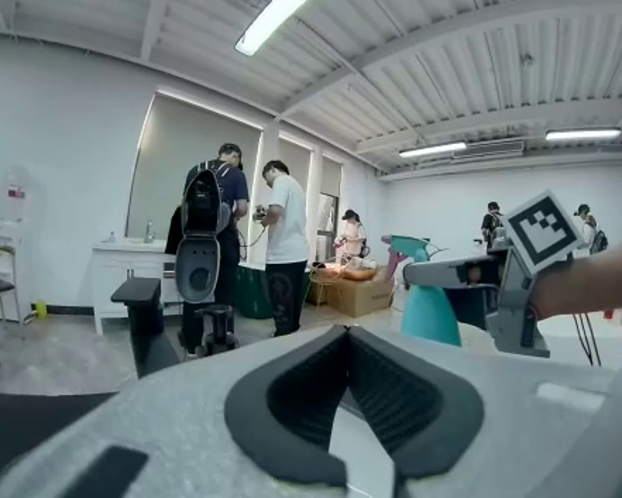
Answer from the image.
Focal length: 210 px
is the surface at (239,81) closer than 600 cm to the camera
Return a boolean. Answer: True
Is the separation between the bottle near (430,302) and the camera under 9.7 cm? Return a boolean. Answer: False
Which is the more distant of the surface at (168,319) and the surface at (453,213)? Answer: surface at (453,213)
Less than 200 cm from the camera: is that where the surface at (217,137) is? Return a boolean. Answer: False
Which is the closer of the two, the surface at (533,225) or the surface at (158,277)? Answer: surface at (533,225)
